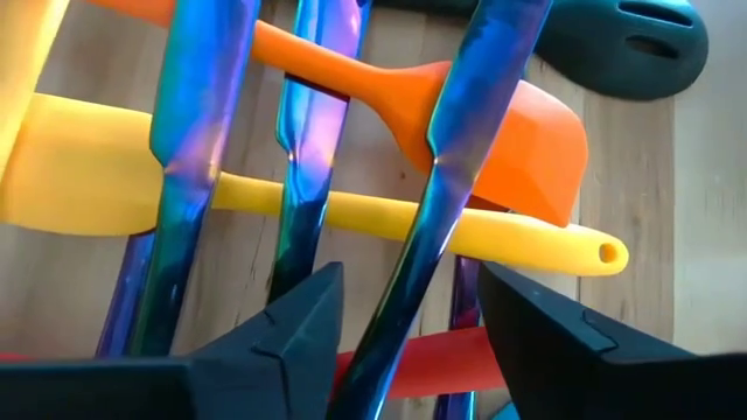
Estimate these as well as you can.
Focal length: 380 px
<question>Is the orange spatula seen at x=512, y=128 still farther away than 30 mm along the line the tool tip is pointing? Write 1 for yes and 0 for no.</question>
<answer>0</answer>
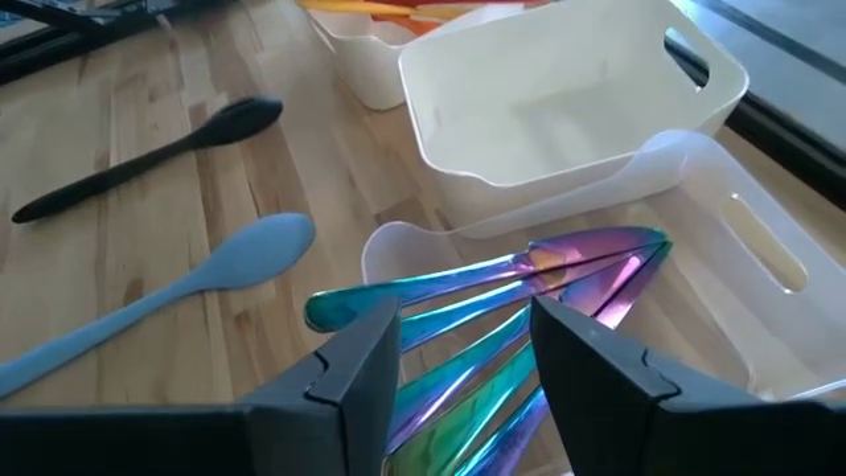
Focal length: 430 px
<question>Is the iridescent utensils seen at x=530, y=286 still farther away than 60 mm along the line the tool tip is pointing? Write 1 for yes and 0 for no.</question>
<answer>1</answer>
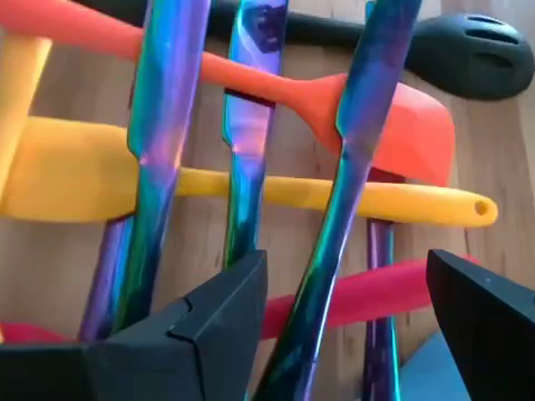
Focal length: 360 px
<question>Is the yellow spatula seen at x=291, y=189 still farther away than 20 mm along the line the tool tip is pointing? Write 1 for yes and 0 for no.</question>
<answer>1</answer>
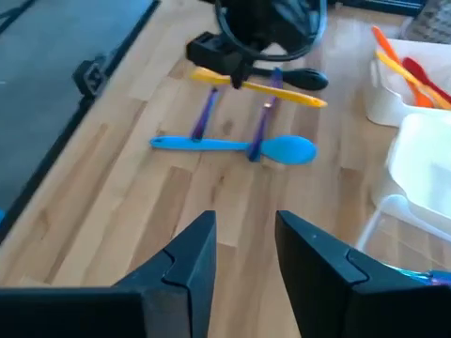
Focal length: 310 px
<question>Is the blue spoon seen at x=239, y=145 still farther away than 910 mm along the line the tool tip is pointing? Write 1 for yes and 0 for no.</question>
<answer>0</answer>
